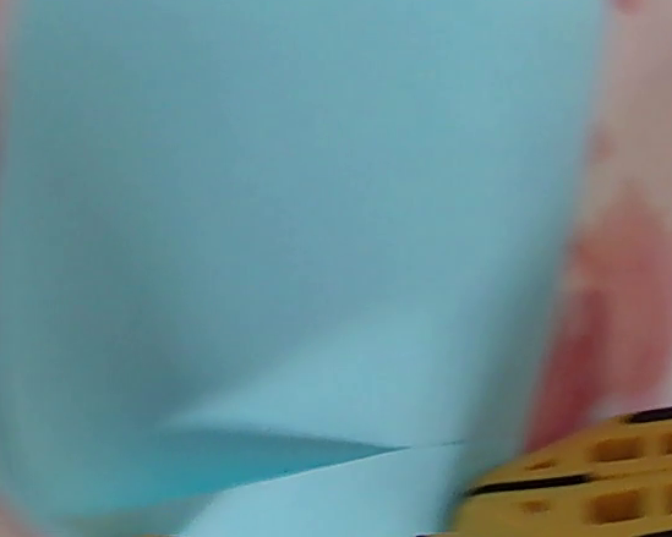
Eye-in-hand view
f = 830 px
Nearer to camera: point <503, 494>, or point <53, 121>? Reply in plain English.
It's point <53, 121>.
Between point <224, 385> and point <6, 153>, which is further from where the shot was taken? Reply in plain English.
Point <224, 385> is farther.
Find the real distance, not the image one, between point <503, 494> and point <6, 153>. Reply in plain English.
Close to 0.098 m.
